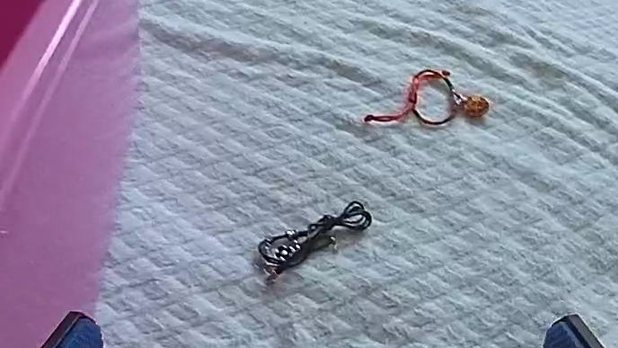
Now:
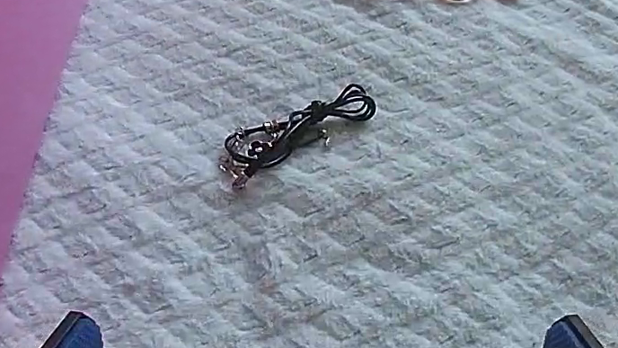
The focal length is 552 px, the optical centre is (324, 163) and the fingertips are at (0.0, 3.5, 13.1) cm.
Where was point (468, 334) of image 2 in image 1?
out of view
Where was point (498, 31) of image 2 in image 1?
[467, 150]
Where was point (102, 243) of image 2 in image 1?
[167, 322]
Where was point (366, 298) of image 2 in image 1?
out of view
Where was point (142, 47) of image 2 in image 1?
[184, 164]
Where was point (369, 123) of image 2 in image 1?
[366, 231]
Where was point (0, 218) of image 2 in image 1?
[76, 298]
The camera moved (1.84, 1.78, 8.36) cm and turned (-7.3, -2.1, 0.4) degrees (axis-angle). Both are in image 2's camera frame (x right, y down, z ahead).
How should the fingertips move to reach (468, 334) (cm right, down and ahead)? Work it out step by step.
In image 1: out of view, so can't triangulate
Depth by eye ~ 21.1 cm
Right of the camera ~ 5.8 cm
Down from the camera ~ 6.9 cm
From the fingertips = (right, down, depth) - fingertips = (5.8, 6.9, 21.1) - (0.0, 3.5, 13.1) = (5.8, 3.4, 8.0) cm
Between the fingers? no
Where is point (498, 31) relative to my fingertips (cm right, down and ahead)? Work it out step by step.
In image 1: (467, 150)
Lens distortion: too large to triangulate
Depth by eye ~ 31.4 cm
Right of the camera ~ 10.4 cm
Down from the camera ~ -8.0 cm
From the fingertips = (right, down, depth) - fingertips = (10.4, -8.0, 31.4) - (0.0, 3.5, 13.1) = (10.4, -11.5, 18.3) cm
Between the fingers? no
